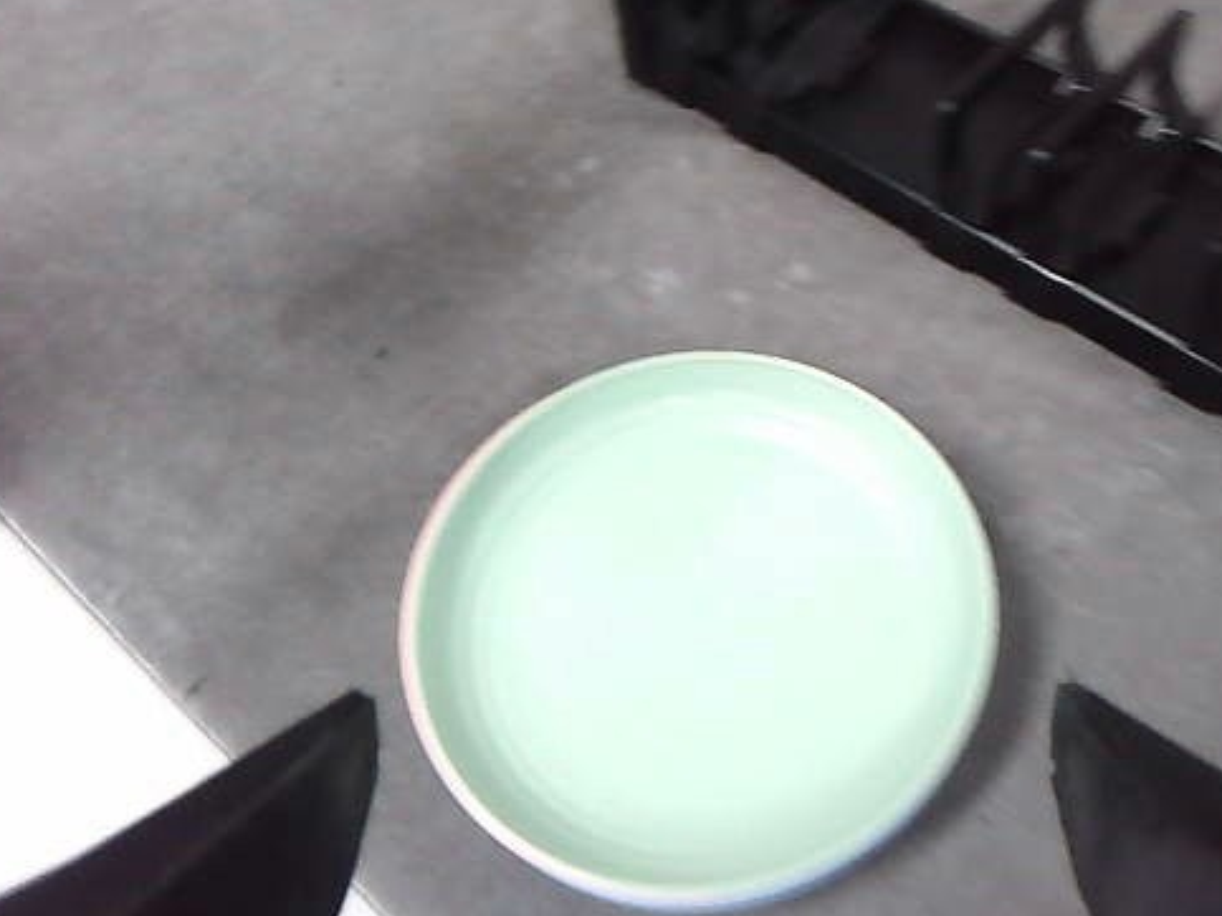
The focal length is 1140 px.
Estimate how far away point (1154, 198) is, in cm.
49.5
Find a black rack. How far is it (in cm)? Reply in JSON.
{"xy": [719, 31], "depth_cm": 51.9}
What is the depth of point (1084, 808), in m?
0.111
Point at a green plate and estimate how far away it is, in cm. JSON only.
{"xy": [702, 595], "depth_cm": 42.6}
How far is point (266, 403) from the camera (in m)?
0.496
